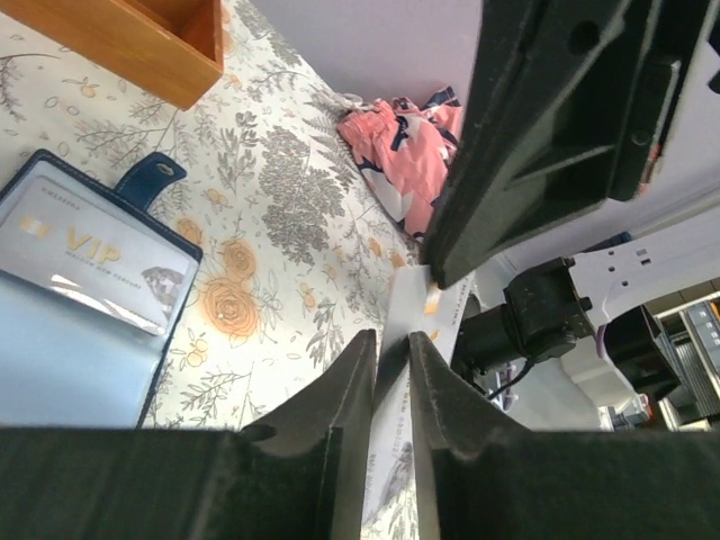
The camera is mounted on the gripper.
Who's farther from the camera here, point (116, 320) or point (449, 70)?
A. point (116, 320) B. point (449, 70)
B. point (449, 70)
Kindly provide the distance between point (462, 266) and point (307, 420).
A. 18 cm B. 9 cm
B. 9 cm
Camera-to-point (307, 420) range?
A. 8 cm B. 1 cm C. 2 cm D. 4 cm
A. 8 cm
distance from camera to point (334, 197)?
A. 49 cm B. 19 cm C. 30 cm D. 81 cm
A. 49 cm
